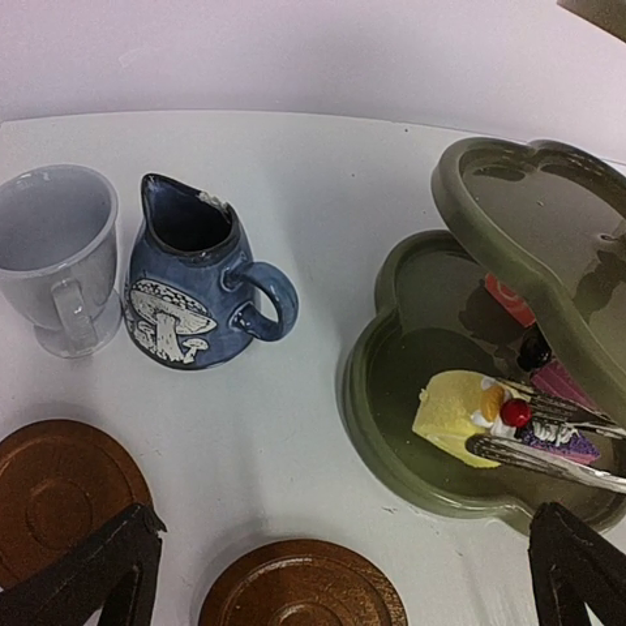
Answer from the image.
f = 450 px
If the picture were gradually cropped from its left side, which of the yellow cake or the pale cup would survive longer?
the yellow cake

After mirroring the image left-to-right, would the yellow cake sit to the left or right of the pale cup?
left

Pulling the olive-green stand at (569,261) toward the side edge of the photo it's closest to: left or right?
right

